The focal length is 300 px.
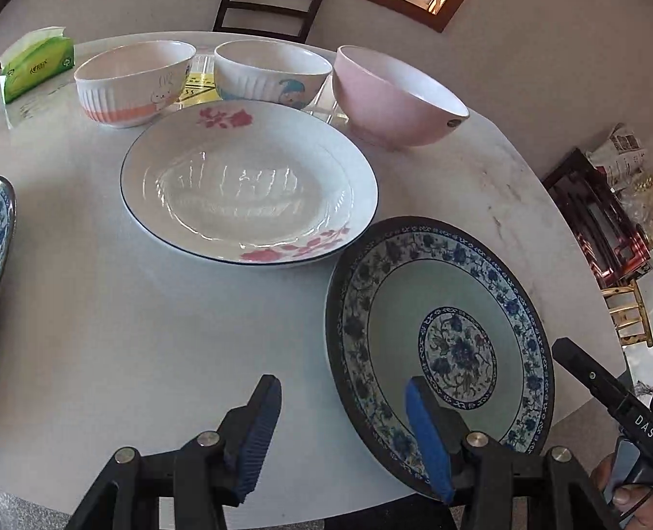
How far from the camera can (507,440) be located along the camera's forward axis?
0.144 metres

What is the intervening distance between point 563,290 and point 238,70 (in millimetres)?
444

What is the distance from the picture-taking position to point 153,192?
16.4cm

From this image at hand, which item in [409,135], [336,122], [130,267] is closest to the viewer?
[130,267]

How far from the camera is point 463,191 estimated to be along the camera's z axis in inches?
12.58

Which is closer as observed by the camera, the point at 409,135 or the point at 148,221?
the point at 148,221

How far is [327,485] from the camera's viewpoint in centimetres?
11.4

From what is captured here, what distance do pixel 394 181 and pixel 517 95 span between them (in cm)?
152.8

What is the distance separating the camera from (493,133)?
0.591 meters

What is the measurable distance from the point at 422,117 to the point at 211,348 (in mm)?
243

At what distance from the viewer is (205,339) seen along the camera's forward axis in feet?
0.448

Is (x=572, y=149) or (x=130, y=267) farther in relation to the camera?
(x=572, y=149)

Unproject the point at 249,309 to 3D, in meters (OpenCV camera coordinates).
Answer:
(-0.041, 0.023, 0.154)

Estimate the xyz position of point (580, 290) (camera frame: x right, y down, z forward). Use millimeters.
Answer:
(390, 24, 334)

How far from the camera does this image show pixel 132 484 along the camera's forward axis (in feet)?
0.157

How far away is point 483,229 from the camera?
0.289 meters

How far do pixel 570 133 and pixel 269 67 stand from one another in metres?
2.087

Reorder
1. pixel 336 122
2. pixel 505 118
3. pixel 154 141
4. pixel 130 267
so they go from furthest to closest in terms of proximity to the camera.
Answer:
pixel 505 118 → pixel 336 122 → pixel 154 141 → pixel 130 267

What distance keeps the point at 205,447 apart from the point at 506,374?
206 mm

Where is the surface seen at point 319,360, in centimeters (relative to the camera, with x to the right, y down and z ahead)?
(-0.4, 5.0, 15.1)

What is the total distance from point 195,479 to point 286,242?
148 mm

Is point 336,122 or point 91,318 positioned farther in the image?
point 336,122

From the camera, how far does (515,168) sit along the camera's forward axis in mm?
494
